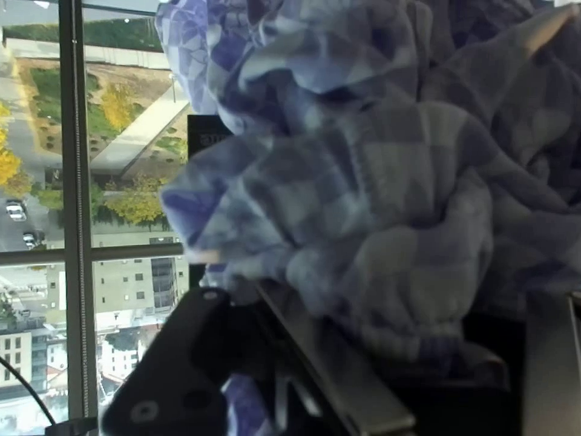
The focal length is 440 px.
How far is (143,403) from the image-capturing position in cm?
8.3

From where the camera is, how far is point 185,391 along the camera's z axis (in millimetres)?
86

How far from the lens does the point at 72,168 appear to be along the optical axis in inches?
54.20

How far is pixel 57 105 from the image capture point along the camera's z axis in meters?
1.366

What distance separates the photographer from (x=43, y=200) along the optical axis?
4.519ft

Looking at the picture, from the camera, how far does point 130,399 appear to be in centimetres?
8.4
